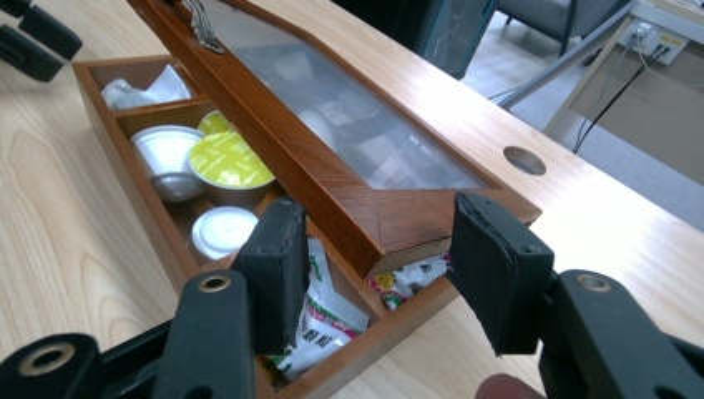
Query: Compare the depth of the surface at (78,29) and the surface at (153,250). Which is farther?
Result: the surface at (78,29)
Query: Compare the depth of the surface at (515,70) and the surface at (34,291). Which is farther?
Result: the surface at (515,70)
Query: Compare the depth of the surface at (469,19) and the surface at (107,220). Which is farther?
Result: the surface at (469,19)
